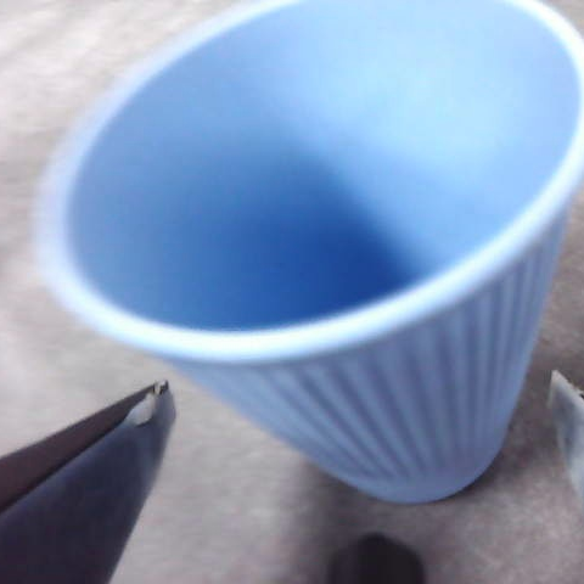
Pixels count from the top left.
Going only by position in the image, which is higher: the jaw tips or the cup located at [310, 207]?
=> the cup located at [310, 207]
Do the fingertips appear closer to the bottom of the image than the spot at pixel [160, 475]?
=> no
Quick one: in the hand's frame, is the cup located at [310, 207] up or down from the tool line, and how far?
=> up: 4 cm
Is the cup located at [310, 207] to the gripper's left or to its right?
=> left
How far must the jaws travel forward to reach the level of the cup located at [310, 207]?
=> about 2 cm
